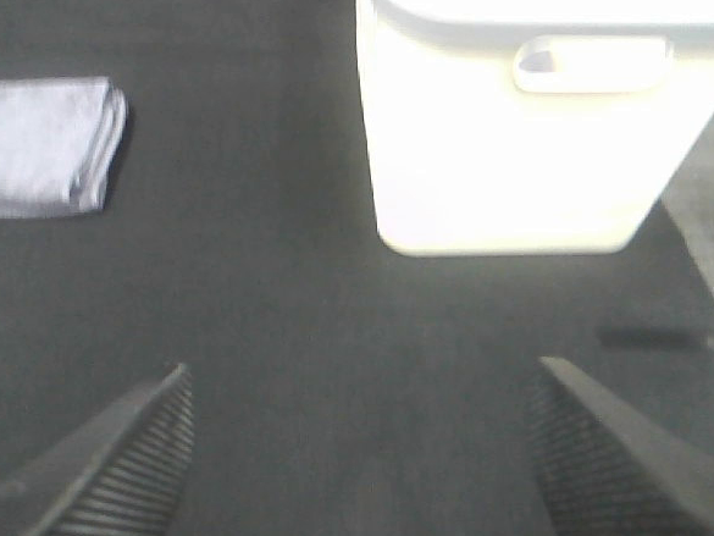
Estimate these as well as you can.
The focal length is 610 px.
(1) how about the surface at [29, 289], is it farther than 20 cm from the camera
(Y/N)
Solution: Y
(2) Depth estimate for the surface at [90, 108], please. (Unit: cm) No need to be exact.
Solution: 57 cm
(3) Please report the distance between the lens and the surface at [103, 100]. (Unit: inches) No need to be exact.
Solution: 23 in
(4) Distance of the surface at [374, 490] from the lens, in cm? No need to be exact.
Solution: 38 cm
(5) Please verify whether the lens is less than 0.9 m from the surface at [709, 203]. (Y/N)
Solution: N
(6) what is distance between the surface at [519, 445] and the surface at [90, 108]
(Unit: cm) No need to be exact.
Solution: 47 cm
